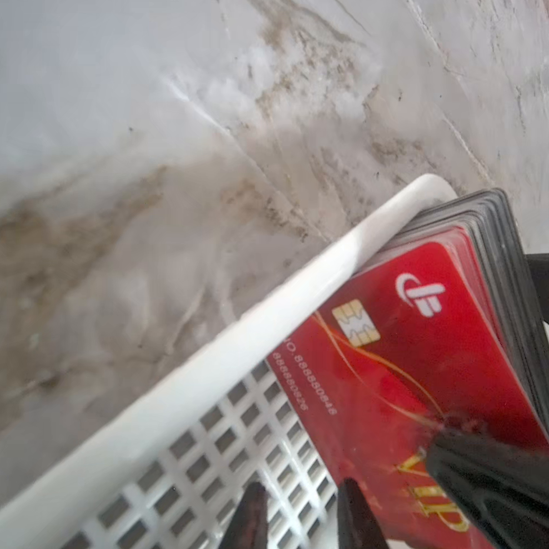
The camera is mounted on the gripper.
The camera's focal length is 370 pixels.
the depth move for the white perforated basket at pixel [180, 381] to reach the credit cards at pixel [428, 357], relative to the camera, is farther
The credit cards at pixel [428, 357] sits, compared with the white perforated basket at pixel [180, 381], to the right in the photo.
